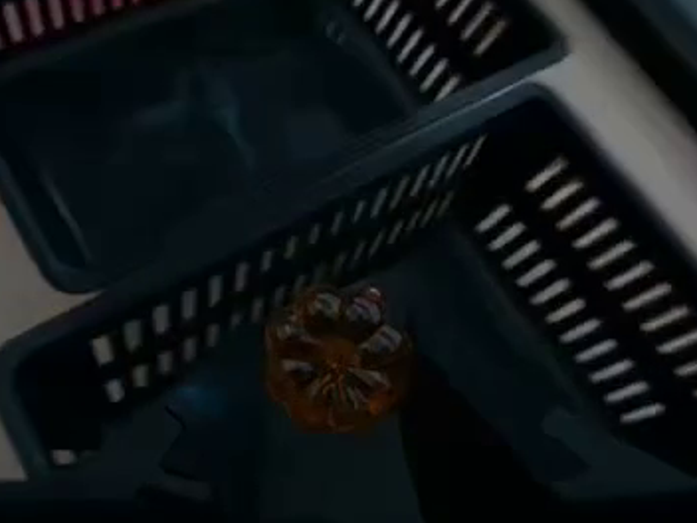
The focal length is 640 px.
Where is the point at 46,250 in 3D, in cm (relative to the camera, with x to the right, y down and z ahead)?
(-6.0, -0.2, 12.2)

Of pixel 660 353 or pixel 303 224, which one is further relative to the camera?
pixel 660 353

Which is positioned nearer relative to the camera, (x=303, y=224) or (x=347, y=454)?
(x=303, y=224)

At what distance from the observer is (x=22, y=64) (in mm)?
191

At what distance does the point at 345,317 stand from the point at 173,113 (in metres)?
0.125

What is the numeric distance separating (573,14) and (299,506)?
0.231 m

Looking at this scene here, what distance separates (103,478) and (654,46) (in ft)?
0.918

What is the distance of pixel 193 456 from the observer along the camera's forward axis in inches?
2.42

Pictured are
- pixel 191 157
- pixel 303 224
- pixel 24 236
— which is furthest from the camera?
pixel 191 157

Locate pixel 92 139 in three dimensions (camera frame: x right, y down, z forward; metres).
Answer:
(-0.080, -0.038, 0.190)

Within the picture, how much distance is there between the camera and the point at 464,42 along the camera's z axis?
0.207m

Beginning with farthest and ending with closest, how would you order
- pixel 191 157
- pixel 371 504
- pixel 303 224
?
pixel 191 157, pixel 371 504, pixel 303 224

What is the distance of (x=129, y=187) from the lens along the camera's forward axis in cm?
18.9

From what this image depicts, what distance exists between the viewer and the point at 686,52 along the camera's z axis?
0.266 meters

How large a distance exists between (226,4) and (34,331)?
15.2cm

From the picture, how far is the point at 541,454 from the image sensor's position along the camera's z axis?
0.066 metres

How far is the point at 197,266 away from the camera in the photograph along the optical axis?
0.129m

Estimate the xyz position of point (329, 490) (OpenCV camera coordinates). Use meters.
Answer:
(-0.006, 0.060, 0.171)

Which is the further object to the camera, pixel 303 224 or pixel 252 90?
pixel 252 90

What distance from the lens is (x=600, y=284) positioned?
7.47 inches

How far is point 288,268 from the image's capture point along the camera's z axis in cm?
15.9

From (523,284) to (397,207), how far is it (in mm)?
55

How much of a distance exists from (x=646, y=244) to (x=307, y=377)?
111 millimetres
